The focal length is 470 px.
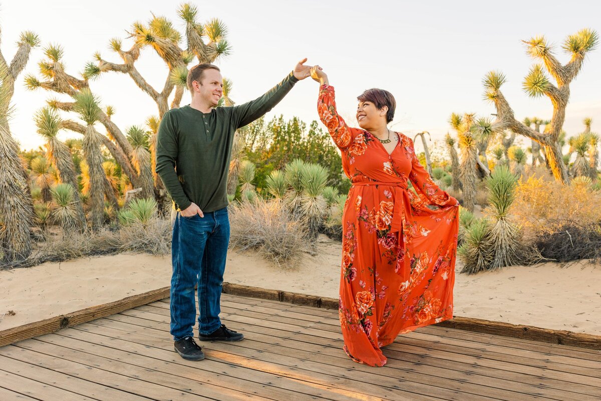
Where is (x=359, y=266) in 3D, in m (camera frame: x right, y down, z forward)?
(0.37, 0.41, 2.97)

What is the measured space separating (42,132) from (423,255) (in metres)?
9.45

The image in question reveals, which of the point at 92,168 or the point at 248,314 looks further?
the point at 92,168

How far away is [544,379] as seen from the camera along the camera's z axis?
2684 mm

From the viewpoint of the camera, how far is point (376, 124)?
299 cm

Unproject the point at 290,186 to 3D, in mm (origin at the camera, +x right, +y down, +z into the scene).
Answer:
(-211, -309, 10273)

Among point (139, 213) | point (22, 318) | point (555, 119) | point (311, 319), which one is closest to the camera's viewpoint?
point (311, 319)

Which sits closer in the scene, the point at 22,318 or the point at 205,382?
the point at 205,382

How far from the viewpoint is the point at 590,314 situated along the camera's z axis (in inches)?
223

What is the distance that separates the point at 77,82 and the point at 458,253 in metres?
11.3

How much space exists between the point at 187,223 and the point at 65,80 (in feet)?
39.8

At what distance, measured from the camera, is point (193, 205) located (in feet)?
9.49

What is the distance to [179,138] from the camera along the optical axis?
9.61ft

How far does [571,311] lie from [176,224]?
5142mm

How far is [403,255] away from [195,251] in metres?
1.32

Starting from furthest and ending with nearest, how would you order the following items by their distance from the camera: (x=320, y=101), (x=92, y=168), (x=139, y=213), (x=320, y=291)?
(x=92, y=168)
(x=139, y=213)
(x=320, y=291)
(x=320, y=101)

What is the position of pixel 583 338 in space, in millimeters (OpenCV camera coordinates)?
(1884, 919, 3162)

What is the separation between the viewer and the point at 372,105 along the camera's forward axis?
297cm

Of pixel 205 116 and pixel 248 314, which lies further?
pixel 248 314

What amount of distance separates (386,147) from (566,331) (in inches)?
70.9

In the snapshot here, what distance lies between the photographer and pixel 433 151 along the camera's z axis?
30953 mm

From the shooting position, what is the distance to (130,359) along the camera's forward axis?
119 inches

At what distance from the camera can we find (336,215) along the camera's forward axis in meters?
10.4
